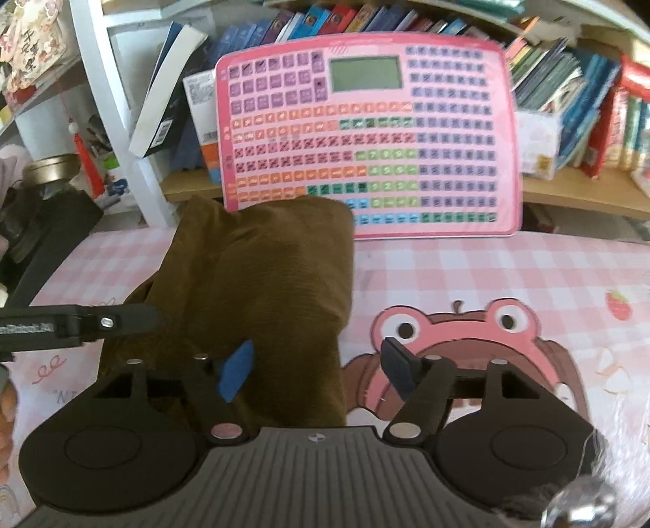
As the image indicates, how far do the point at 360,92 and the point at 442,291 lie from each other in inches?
7.98

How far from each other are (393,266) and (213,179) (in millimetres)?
249

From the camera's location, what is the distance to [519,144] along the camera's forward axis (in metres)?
0.271

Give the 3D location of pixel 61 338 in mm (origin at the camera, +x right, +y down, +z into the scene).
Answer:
(-112, 30, 97)

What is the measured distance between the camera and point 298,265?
19.4 cm

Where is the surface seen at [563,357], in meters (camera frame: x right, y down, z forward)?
(0.196, 0.068, 0.171)

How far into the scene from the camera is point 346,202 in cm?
29.5

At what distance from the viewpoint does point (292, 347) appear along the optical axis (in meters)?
0.159

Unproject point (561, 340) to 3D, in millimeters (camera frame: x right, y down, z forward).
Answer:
(201, 57, 182)

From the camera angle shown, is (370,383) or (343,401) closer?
(343,401)

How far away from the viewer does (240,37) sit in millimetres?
287

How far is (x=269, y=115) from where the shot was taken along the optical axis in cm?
27.8

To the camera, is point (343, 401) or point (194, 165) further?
point (194, 165)

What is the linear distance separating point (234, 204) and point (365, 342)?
7.79 inches

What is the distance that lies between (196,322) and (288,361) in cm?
7.6

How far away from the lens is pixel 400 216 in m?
0.290

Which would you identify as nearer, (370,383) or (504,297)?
(370,383)

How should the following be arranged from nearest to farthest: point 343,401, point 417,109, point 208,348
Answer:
point 343,401 < point 208,348 < point 417,109

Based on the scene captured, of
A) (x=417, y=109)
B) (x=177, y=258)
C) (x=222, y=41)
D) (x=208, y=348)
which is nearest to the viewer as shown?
(x=208, y=348)

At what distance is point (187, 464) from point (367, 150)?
0.287 metres

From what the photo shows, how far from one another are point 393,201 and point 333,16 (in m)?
0.228

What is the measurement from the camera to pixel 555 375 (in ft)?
0.535

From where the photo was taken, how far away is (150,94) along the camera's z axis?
26.5cm
